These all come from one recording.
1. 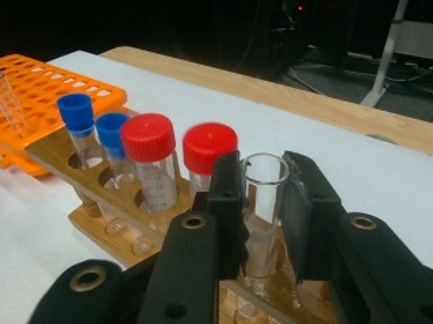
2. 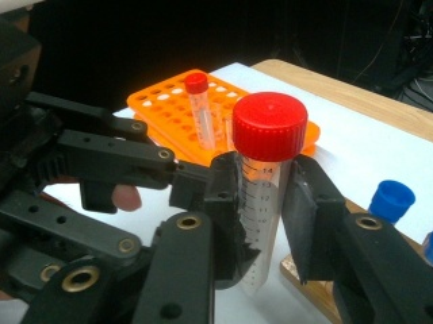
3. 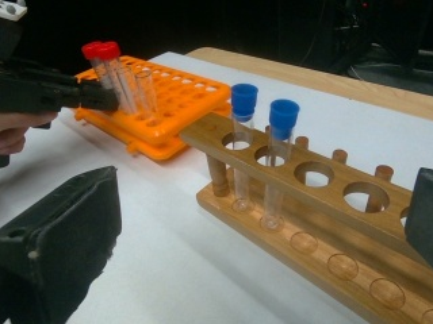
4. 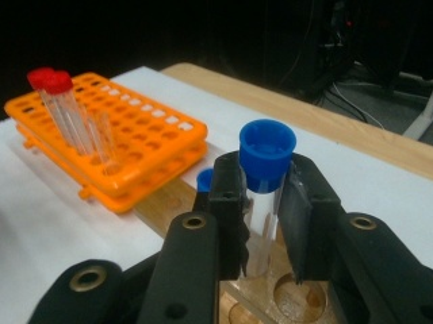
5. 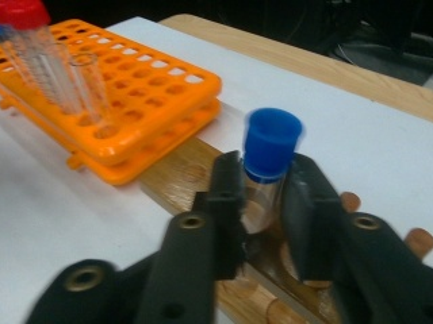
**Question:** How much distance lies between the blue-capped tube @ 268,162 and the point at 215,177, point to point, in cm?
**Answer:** 1.7

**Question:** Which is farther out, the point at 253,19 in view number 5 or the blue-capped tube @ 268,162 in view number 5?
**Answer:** point at 253,19 in view number 5

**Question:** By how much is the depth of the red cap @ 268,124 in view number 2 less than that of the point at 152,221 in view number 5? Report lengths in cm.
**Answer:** 14.4

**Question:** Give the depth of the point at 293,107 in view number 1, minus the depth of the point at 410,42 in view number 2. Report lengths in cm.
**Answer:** -101.9

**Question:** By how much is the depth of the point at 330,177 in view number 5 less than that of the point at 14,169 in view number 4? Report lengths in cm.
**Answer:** 12.4

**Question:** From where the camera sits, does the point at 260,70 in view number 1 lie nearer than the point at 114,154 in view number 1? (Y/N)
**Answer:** N

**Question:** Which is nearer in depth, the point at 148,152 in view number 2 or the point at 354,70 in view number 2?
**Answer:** point at 148,152 in view number 2

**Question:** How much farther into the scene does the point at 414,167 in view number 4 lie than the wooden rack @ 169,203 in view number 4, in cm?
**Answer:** 15.8

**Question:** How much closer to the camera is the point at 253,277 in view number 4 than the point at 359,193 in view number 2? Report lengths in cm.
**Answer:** 16.0

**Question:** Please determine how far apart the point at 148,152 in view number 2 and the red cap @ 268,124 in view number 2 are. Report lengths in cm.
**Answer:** 8.1

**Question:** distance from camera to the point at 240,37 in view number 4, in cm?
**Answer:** 151.4

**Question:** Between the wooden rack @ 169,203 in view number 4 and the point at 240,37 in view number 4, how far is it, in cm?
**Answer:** 150.4

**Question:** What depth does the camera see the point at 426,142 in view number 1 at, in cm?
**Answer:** 32.4

